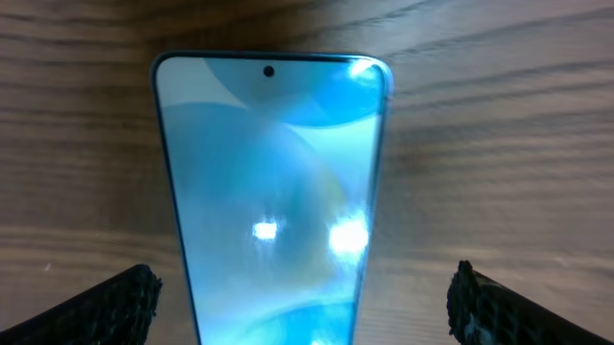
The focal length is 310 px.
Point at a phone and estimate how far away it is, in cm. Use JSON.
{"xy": [271, 116], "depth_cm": 10.5}
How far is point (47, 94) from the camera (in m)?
0.110
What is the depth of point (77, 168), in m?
0.122
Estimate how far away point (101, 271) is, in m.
0.145
